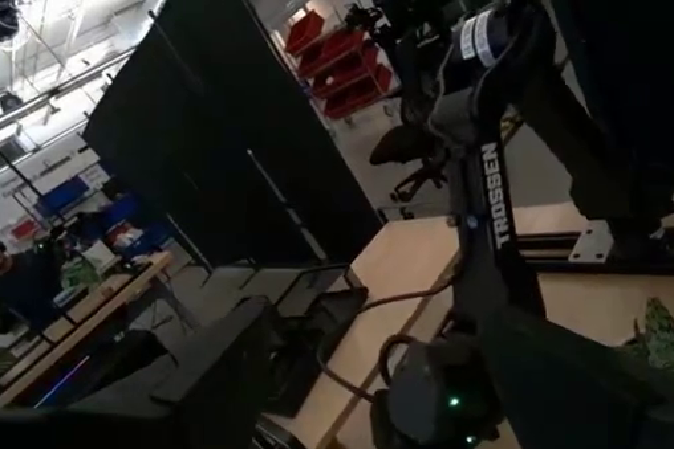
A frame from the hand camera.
Q1. Measure how far the potted succulent seen at x=669, y=346 is from the gripper's fingertips. Use mm.
A1. 390 millimetres.

